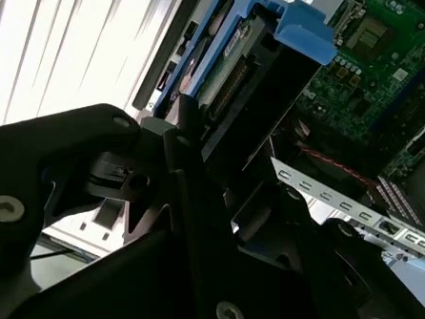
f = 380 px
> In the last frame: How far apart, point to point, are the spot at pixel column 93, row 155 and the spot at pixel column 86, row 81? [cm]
Estimated: 40.6 centimeters.
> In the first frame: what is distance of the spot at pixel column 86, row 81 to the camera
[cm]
47.1 centimeters from the camera.
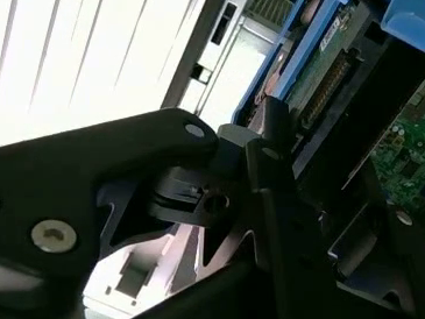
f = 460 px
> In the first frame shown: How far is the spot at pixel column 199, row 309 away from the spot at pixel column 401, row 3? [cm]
Roughly 43.6 centimeters in a straight line.
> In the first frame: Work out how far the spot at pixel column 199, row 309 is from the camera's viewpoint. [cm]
Close to 6.4 centimeters.
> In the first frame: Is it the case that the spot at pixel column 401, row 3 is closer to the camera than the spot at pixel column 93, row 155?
no
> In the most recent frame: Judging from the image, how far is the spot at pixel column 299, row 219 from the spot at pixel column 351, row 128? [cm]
Somewhere around 4.5 centimeters.
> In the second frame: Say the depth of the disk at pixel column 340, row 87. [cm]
That's 12.4 centimeters.
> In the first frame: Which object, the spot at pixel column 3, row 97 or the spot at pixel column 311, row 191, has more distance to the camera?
That would be the spot at pixel column 3, row 97.
